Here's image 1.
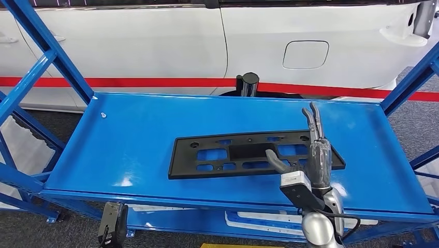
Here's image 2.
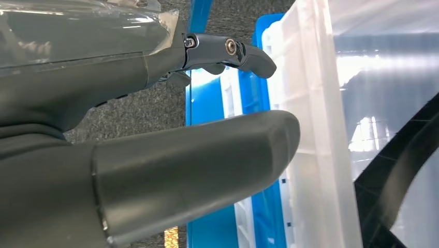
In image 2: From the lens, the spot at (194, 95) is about 500mm away.
